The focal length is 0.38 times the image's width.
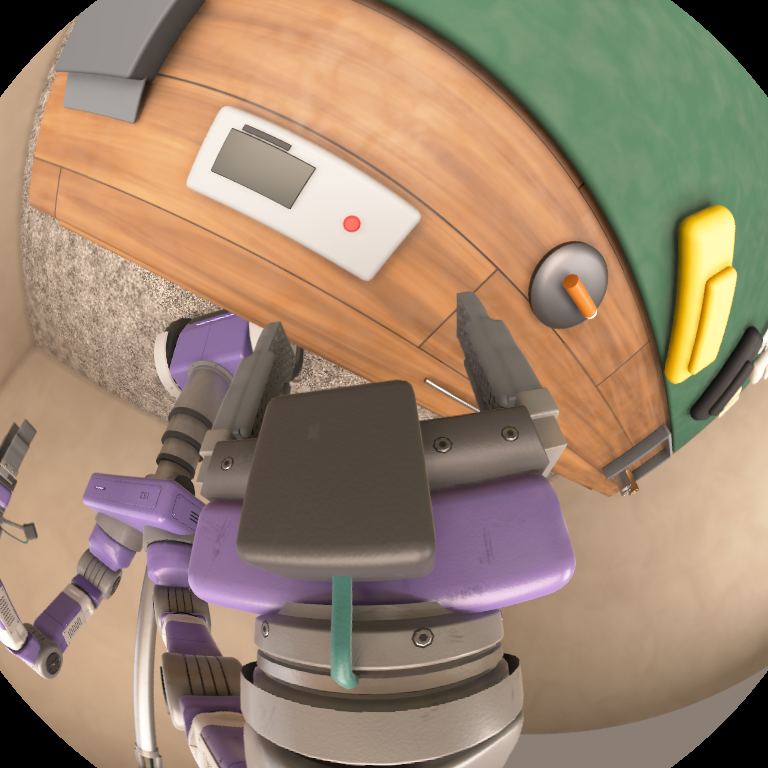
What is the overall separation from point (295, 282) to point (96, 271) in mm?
1469

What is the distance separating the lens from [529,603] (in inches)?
76.47

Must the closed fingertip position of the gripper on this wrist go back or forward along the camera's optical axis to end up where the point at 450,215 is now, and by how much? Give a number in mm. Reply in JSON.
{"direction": "forward", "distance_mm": 93}

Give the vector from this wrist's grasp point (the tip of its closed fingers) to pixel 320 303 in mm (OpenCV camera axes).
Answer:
(-65, -60, 159)

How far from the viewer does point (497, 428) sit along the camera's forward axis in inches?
2.75

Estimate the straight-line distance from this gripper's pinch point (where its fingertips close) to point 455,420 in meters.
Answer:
0.095

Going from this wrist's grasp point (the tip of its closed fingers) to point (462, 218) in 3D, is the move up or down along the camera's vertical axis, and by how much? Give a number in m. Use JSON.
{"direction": "up", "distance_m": 0.135}

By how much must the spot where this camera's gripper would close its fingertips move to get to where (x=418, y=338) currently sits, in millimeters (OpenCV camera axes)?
(50, -25, 200)

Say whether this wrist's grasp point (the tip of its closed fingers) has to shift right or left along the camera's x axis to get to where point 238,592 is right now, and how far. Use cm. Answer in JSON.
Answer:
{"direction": "left", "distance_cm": 2.5}

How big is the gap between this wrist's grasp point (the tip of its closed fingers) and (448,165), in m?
0.194

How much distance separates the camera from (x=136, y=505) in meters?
0.391

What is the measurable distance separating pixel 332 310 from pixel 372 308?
0.046 meters

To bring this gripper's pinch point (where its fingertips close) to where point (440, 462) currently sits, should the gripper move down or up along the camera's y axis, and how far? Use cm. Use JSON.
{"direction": "down", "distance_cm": 5.0}

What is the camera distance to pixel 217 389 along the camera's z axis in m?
0.803

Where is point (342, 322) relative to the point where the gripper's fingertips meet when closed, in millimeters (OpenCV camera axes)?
(-42, -41, 179)

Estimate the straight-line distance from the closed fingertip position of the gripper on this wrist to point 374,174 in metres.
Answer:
0.174

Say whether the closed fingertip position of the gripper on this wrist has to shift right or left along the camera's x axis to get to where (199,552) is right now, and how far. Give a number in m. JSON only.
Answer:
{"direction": "left", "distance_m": 0.039}

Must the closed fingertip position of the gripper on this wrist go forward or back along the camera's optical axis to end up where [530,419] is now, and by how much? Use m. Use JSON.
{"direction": "back", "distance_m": 0.085}

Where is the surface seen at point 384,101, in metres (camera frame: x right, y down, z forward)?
(0.000, -0.247, 0.166)

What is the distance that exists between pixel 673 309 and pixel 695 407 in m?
0.478
